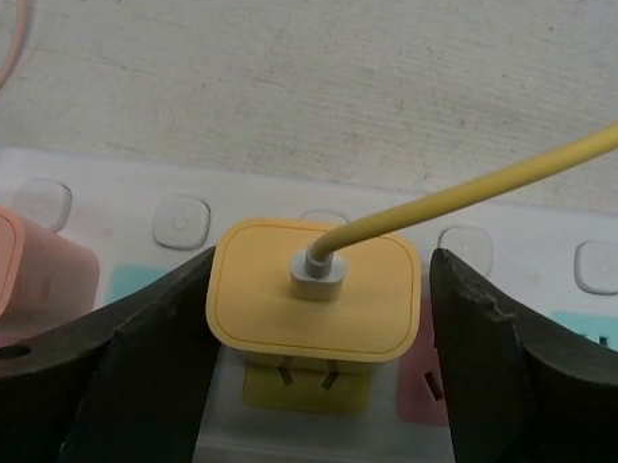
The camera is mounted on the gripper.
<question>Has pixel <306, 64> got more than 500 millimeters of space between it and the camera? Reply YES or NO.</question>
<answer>NO</answer>
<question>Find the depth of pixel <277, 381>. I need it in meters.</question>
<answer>roughly 0.144 meters</answer>
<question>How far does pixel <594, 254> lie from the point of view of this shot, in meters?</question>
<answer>roughly 0.152 meters</answer>
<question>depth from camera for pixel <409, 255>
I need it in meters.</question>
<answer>roughly 0.110 meters</answer>
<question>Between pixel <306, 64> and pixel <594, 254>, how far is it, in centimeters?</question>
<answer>roughly 12.4 centimeters</answer>
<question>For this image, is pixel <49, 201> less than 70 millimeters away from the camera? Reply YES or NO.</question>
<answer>NO</answer>
